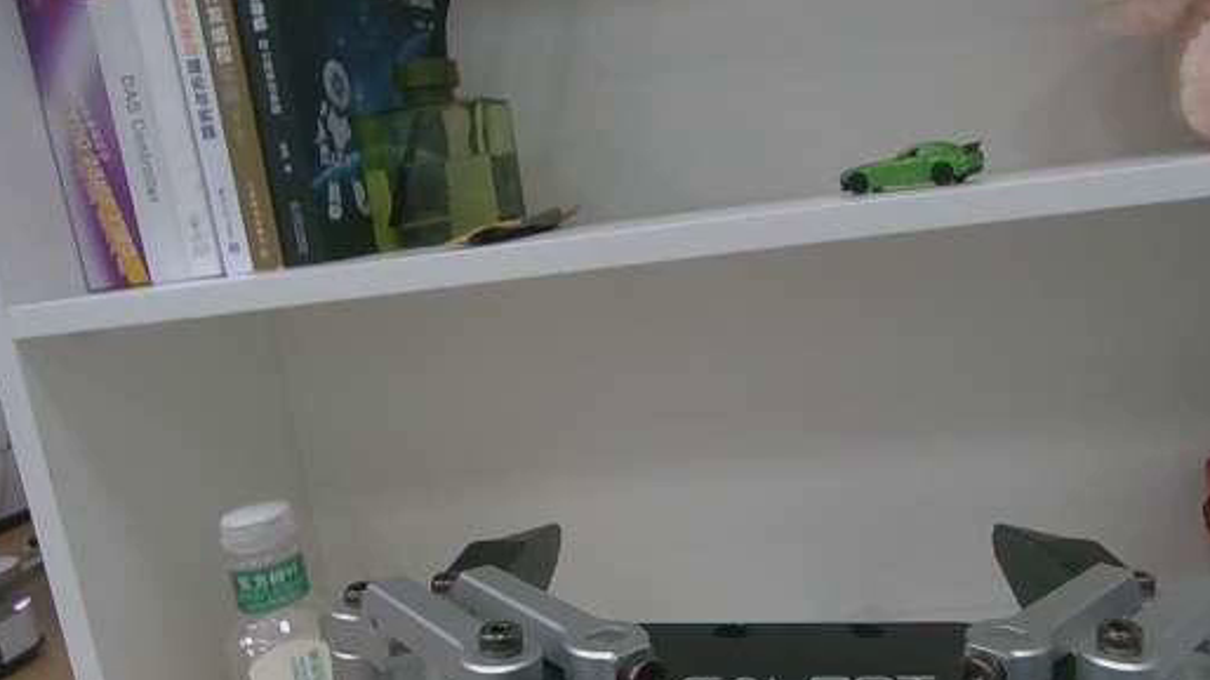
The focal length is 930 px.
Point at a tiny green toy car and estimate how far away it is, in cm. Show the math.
Location: (940, 163)
Opposite edges: (844, 174), (985, 158)
Apparent span = √((985 - 844)² + (174 - 158)²) = 142 px
Real span ≈ 7.9 cm
Depth = focal length · real span / apparent span = 930 · 7.9 / 142 = 51.7 cm
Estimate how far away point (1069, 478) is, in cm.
71.5
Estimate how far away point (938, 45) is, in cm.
66.8
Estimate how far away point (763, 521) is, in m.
0.744
